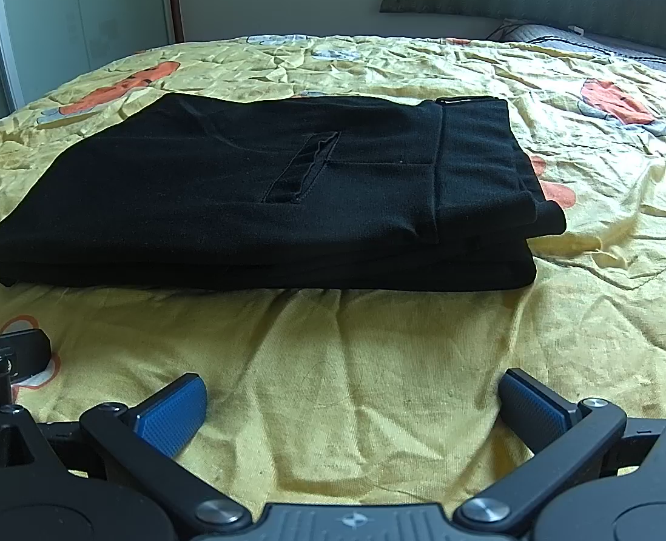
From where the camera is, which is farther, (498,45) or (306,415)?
(498,45)

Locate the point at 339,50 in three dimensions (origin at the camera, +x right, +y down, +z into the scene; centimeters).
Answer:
(0.7, -32.1, 60.6)

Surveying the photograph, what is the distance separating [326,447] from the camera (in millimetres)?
136

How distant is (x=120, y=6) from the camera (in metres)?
1.109

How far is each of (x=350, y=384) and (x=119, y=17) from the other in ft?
4.694

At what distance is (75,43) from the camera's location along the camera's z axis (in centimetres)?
97.7

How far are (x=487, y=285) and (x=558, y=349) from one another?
41mm

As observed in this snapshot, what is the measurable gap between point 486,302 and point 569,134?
24.1 cm

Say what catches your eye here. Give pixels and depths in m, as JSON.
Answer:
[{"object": "crinkled yellow bedspread", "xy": [663, 242], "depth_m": 0.214}]

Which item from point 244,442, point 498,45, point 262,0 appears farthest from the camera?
point 262,0

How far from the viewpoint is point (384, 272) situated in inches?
7.15

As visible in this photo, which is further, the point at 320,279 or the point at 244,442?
the point at 320,279

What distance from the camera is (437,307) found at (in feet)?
0.592

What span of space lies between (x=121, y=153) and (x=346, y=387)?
0.196 m

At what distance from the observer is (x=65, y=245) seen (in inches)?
7.27

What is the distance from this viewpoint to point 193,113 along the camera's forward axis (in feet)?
0.981

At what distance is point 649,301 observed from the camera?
18.1 centimetres

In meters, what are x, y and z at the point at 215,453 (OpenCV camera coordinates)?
(-0.039, 0.059, 0.135)
